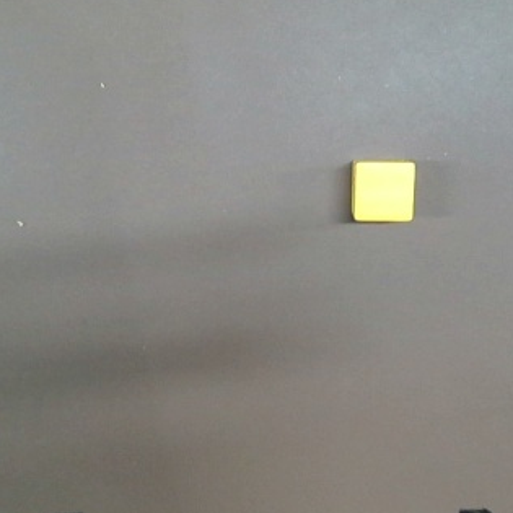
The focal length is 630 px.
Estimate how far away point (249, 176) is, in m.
0.578
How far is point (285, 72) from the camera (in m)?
0.555
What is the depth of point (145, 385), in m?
0.628
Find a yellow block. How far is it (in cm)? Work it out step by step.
Pixel: (381, 183)
Endpoints: (352, 191), (414, 191)
Size in the image = 414 - 352 = 62 px
Real size ~ 5.3 cm
Distance = focal length * real size / size in the image = 630 * 5.3 / 62 = 53.9 cm
